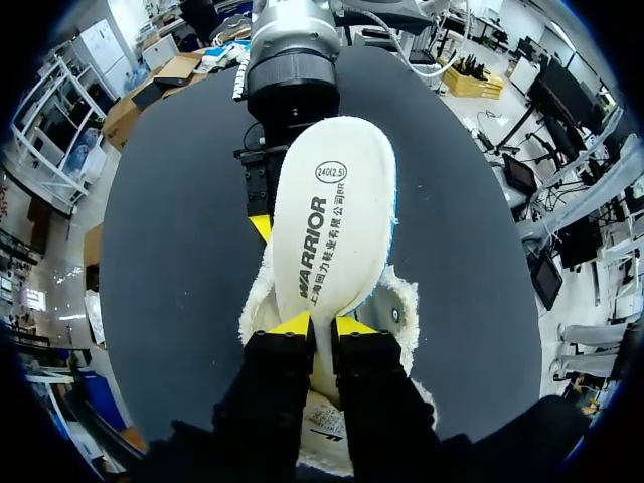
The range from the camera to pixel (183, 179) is 250 mm.
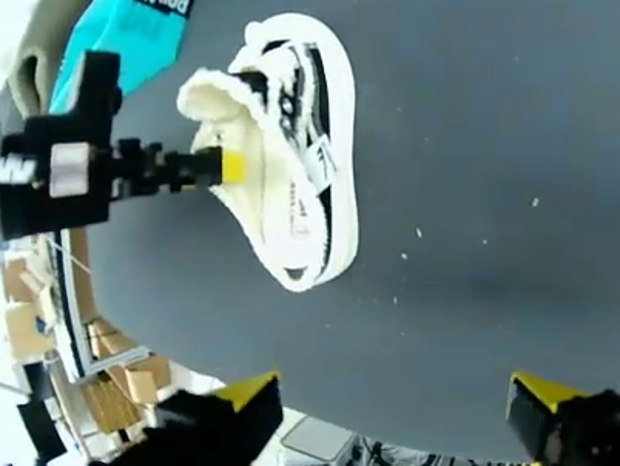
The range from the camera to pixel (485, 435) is 220 mm.
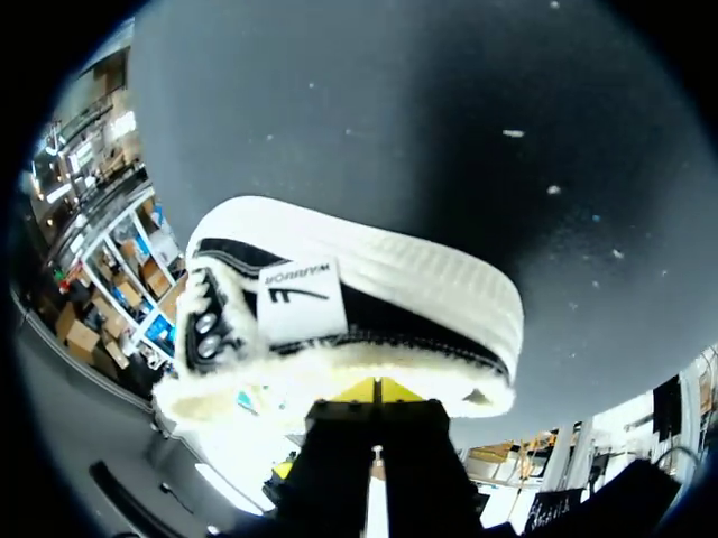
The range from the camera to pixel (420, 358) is 72 mm.
